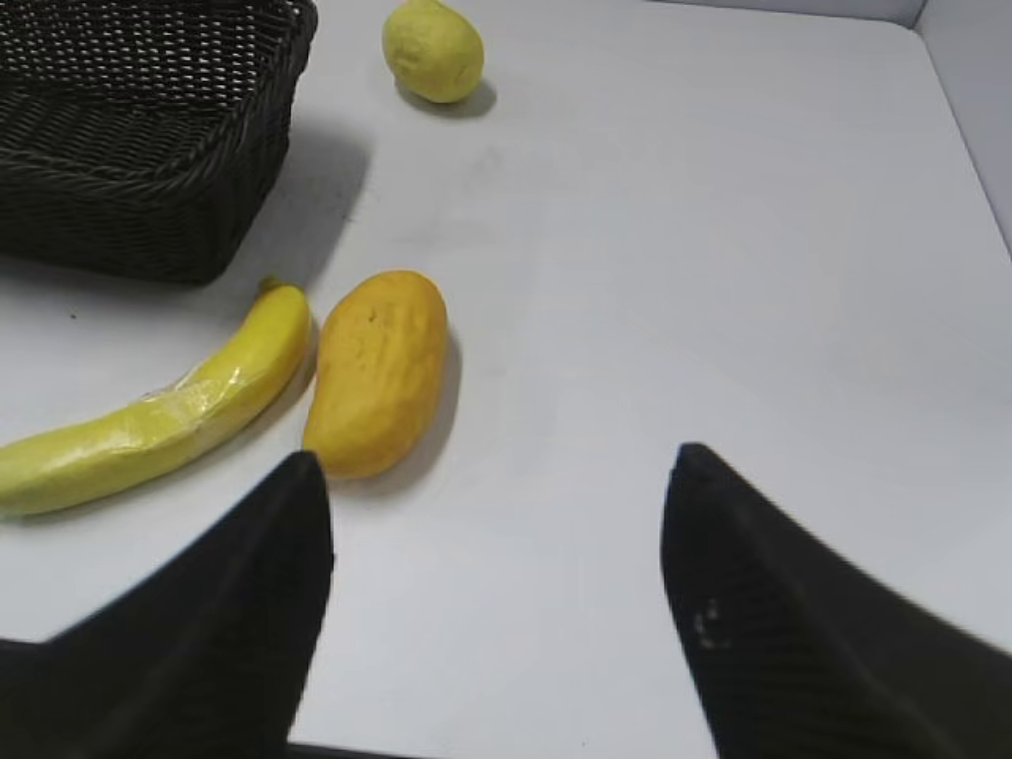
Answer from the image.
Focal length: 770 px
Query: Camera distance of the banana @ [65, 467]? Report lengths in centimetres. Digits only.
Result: 34.2
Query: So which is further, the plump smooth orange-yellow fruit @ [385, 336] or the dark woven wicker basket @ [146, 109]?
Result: dark woven wicker basket
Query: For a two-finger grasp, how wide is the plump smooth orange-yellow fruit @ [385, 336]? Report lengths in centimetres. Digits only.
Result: 5.8
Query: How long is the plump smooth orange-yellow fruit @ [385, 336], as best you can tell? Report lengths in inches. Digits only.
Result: 4.2
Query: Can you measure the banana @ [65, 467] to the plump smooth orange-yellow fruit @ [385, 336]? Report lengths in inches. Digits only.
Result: 5.9
